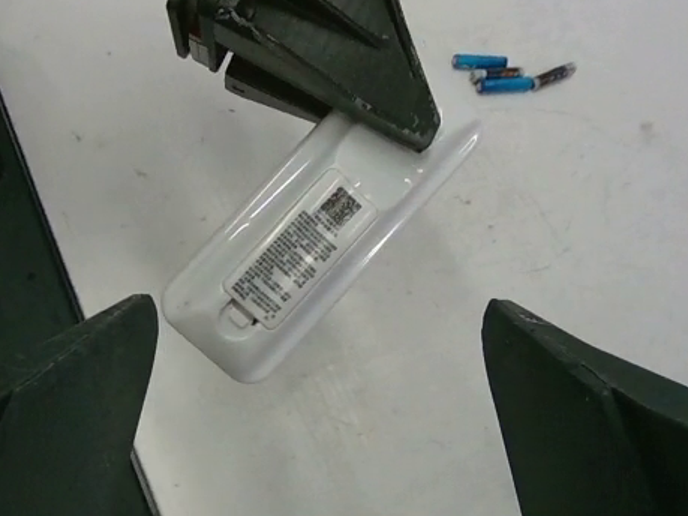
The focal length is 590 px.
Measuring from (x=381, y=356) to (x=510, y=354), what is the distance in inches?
10.05

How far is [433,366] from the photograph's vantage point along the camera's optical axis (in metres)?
0.383

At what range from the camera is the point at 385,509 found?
1.150 feet

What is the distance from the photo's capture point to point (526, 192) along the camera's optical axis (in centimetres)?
43.6

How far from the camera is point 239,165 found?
0.408 metres

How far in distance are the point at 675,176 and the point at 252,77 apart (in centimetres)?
37.9

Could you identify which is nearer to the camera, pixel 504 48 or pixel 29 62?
pixel 29 62

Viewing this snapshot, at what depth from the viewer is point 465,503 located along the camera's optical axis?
1.176 ft

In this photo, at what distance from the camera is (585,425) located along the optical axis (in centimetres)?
9.2

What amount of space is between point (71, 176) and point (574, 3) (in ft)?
1.422

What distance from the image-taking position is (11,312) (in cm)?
35.4

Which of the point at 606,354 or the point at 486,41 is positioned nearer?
the point at 606,354

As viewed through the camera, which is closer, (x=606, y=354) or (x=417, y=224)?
(x=606, y=354)

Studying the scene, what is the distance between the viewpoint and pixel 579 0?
508mm

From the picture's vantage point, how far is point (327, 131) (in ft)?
0.659

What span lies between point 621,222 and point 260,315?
0.344 m

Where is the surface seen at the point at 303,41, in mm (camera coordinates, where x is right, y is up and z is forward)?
(-13, 69, 184)

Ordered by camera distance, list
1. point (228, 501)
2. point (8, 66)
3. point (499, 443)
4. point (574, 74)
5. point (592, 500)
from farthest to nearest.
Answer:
point (574, 74) > point (8, 66) > point (499, 443) > point (228, 501) > point (592, 500)

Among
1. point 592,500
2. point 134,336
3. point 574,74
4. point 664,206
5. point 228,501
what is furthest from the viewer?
point 574,74

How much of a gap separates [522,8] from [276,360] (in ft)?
1.398

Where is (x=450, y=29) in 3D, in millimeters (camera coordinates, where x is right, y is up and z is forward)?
(87, 186, 476)

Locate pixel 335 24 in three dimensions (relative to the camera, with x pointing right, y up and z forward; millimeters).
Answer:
(-3, 76, 188)

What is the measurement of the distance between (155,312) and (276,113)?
300 millimetres
